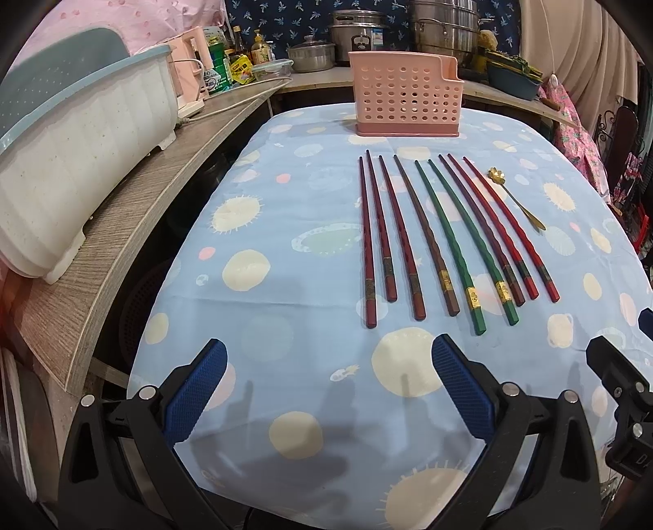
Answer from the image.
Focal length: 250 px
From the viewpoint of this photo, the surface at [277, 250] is 23.5cm away.
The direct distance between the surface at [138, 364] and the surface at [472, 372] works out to 25.6cm.
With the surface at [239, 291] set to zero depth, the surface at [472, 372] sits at -13.6cm.
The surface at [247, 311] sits 19.8cm from the camera.
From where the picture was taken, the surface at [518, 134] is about 37.4cm away.
